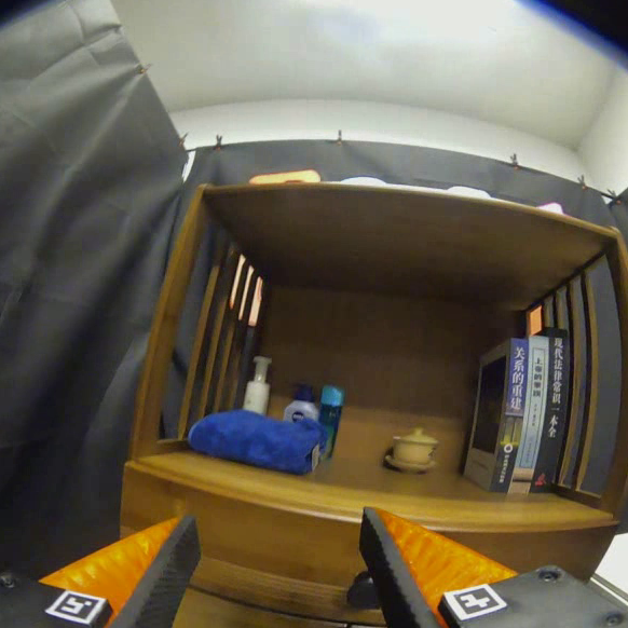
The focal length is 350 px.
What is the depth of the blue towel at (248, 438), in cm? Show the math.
Real span: about 17.5 cm
Edges: (190, 430), (319, 449)
Apparent span = sqrt((319 - 190)^2 + (449 - 430)^2) = 130 px
Distance = focal length * real span / apparent span = 350 * 17.5 / 130 = 47.1 cm
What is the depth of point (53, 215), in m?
0.540
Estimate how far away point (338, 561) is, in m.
0.277
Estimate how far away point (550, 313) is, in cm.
47.6
